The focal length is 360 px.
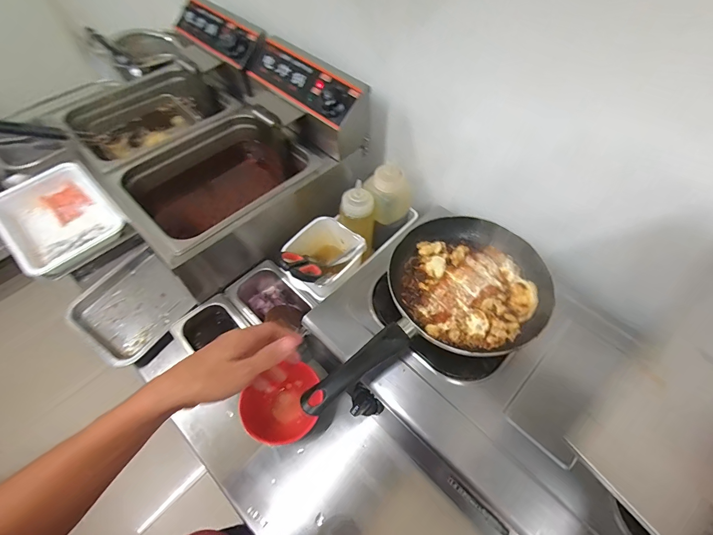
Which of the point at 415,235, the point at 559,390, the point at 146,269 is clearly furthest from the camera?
the point at 146,269

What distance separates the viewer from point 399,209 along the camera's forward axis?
70.0 cm

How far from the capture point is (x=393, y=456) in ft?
3.825

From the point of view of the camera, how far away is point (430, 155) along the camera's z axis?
2.351 feet

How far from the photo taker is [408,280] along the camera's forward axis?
1.900 feet

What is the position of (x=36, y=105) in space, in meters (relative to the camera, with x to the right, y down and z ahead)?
(-0.895, -0.454, 1.016)

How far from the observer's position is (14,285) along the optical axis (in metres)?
1.610

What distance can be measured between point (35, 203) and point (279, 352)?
2.843 ft

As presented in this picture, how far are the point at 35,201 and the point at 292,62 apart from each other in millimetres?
696

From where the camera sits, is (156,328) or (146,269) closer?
(156,328)

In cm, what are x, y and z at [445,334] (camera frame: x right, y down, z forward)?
(12.9, 9.6, 52.6)

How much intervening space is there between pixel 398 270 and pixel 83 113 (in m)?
0.804

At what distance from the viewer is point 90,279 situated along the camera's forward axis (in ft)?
2.507

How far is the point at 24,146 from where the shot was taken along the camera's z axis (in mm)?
904

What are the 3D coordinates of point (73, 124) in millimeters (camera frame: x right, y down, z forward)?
(-631, -319, 812)

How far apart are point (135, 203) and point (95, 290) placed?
191 millimetres

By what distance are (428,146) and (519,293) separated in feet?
1.099

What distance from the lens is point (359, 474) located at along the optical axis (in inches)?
46.18

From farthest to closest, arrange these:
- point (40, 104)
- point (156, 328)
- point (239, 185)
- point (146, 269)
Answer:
point (40, 104)
point (239, 185)
point (146, 269)
point (156, 328)

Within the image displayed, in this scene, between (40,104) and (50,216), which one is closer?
(50,216)

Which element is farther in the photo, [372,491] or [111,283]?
[372,491]

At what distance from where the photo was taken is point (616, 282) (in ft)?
1.947

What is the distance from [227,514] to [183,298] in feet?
1.623
